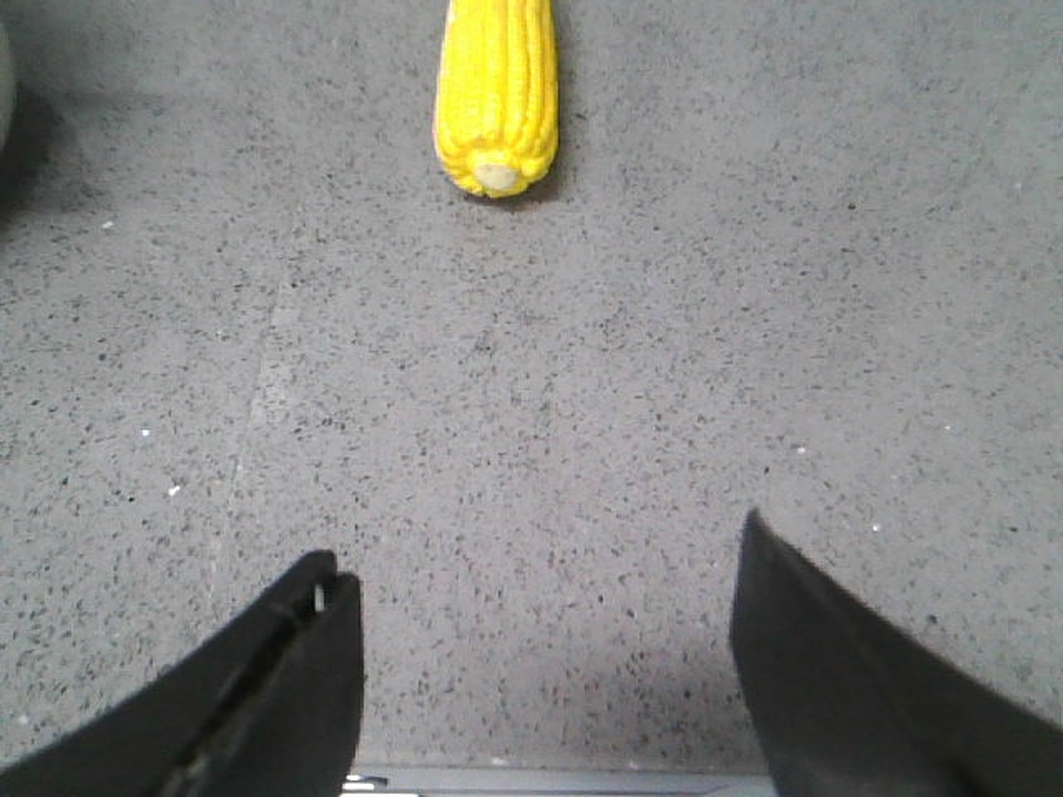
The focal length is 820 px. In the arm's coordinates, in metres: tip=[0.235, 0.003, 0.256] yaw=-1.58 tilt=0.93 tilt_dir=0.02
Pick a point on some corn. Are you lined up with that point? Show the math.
Corn: pixel (495, 92)
Spot straight below the gripper: (570, 761)
Offset right in the picture ≈ -0.017 m
Offset up in the picture ≈ 0.238 m
Picture right, in the arm's axes = (cos(yaw), sin(yaw)) = (cos(-1.58), sin(-1.58)) = (-0.009, -1.000)
Picture up, in the arm's axes = (-sin(yaw), cos(yaw)) = (1.000, -0.009)
Move = offset right × picture right + offset up × picture up = -0.017 × (-0.009, -1.000) + 0.238 × (1.000, -0.009) = (0.238, 0.015) m
New position = tip + move = (0.235, 0.003) + (0.238, 0.015) = (0.473, 0.018) m
Distance to move = √(0.238² + 0.015²) = 0.238 m
Lined up (within 0.02 m)? 0.238 ≥ 0.02, so no
